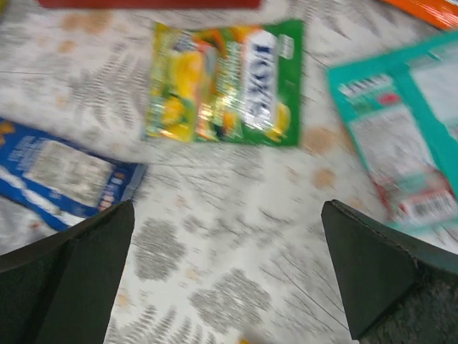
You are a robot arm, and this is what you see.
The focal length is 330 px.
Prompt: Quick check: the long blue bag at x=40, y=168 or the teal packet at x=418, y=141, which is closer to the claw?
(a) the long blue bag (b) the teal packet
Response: b

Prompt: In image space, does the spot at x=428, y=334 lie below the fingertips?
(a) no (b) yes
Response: b

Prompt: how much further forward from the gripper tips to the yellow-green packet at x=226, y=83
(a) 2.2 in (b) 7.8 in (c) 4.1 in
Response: b

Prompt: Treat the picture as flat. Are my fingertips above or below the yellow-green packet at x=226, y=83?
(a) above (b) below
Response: b

